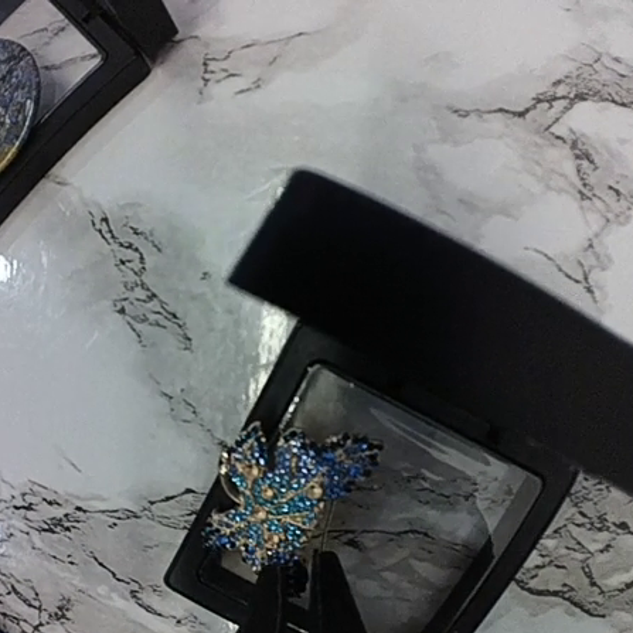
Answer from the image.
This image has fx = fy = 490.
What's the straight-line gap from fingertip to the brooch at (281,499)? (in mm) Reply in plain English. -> Straight-line range from the fingertips to the brooch at (281,499): 20 mm.
